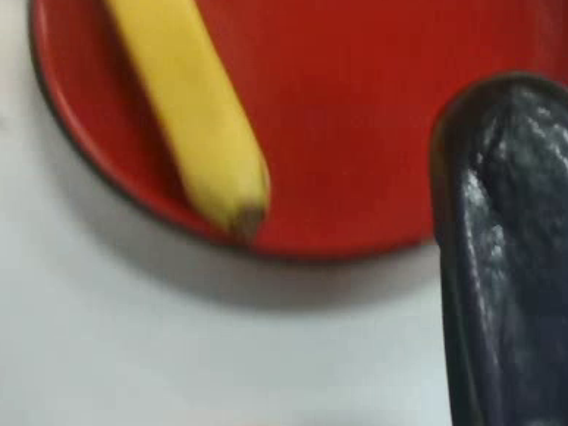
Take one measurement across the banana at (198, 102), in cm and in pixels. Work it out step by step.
True size ≈ 3.1 cm
Edges: (157, 121), (232, 88)
Size in pixels = sqrt((232 - 157)^2 + (121 - 88)^2) = 82 px
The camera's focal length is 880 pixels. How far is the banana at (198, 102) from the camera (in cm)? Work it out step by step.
Depth = focal length * true size / size in pixels = 880 * 3.1 / 82 = 33.3 cm
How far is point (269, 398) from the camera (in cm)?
36.2
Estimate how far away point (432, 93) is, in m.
0.389
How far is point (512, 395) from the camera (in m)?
0.170
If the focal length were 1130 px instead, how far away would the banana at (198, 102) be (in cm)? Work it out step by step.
Depth = focal length * true size / size in pixels = 1130 * 3.1 / 82 = 42.7 cm
